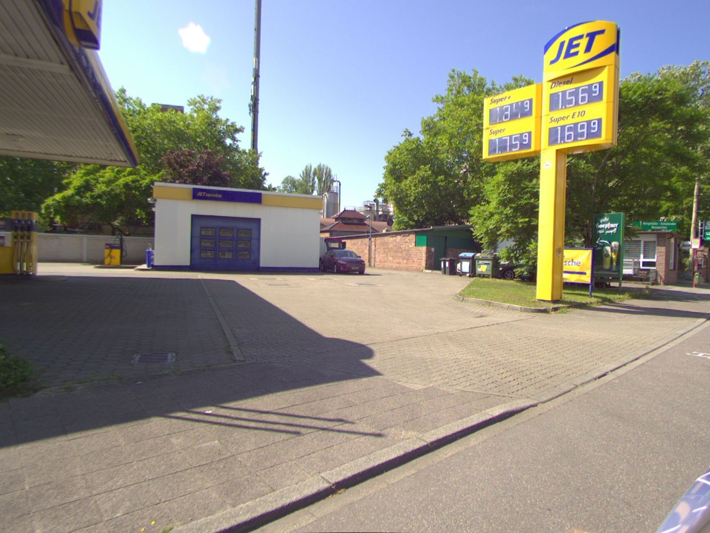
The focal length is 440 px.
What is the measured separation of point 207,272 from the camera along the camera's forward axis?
23063 millimetres

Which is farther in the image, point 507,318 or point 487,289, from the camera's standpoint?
point 487,289

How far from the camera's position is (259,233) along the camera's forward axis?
83.8ft

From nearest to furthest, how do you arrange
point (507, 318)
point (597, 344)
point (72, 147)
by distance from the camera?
point (597, 344)
point (507, 318)
point (72, 147)

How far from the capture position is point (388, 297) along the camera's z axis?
47.3 feet

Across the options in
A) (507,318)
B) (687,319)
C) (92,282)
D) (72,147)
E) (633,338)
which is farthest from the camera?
(72,147)

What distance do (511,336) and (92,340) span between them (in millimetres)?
7168

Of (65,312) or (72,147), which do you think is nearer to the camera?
(65,312)

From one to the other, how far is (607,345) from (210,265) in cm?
2086

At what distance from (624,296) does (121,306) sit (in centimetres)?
1678

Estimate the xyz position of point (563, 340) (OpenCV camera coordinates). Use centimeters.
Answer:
(395, 134, 833)

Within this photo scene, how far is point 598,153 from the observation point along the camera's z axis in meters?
23.6

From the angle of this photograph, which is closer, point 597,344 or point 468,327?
point 597,344

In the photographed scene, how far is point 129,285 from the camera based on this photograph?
1436 centimetres

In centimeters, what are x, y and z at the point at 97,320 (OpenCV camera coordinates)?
(-468, 94, 807)

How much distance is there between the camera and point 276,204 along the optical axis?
25512mm

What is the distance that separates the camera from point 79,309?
8.93 meters

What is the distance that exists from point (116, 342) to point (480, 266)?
2145 cm

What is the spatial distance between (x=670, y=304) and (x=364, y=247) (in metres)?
30.2

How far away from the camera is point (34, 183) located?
37627 millimetres

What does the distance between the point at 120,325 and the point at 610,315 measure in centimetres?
1187

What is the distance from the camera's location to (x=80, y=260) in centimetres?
3299

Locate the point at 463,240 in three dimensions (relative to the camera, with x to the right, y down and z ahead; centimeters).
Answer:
(905, -207, 3682)
